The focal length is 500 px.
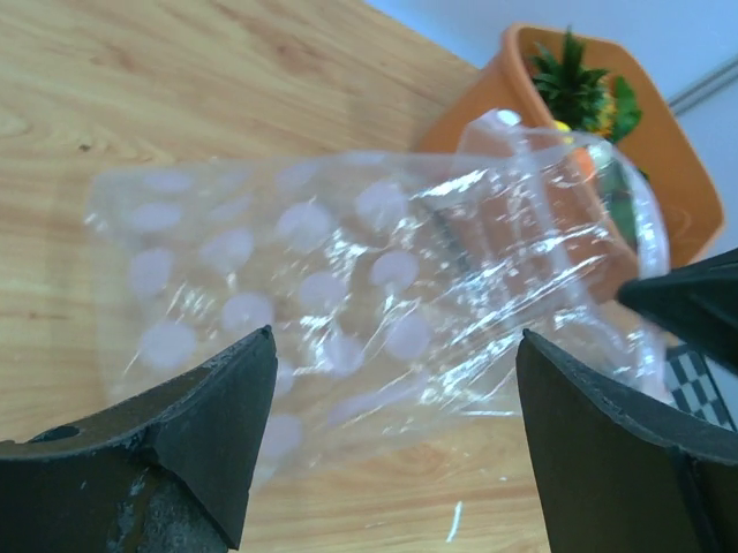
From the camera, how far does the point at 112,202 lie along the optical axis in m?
0.339

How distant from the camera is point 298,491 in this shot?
330 mm

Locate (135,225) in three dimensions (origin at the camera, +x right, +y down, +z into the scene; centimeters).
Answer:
(-15.5, -3.4, 34.1)

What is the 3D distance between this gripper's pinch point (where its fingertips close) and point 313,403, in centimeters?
22.7

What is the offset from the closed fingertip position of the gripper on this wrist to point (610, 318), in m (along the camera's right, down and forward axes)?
(0.134, 0.006, 0.135)

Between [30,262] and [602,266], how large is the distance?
33.2 centimetres

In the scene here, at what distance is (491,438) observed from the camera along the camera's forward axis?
17.63 inches

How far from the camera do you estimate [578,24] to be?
0.717m

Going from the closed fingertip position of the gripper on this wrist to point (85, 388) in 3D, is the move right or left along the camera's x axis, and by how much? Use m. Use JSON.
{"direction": "left", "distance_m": 0.166}

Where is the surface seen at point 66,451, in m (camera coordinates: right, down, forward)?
(-0.037, 0.021, 0.063)

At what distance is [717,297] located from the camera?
25.3 cm

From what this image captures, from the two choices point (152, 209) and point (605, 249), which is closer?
point (605, 249)

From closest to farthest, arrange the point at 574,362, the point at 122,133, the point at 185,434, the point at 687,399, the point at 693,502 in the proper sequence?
the point at 693,502
the point at 185,434
the point at 574,362
the point at 122,133
the point at 687,399

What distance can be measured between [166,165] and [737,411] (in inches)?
34.13

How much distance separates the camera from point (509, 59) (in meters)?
0.401

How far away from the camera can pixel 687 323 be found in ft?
0.864

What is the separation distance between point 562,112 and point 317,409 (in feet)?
1.280

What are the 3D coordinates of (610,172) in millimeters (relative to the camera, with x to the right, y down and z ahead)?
(147, -63, 293)

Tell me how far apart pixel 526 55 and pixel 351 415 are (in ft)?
1.252

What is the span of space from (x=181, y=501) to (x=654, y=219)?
28.1 cm

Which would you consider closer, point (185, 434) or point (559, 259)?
point (185, 434)

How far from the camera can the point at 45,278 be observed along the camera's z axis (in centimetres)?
29.8

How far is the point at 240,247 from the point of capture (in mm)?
379

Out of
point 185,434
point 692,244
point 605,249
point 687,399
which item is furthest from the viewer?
point 687,399

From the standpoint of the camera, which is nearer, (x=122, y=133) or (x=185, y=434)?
(x=185, y=434)

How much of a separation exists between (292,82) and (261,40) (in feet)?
0.159

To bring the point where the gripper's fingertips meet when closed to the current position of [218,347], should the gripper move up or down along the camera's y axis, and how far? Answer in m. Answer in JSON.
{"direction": "down", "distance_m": 0.029}
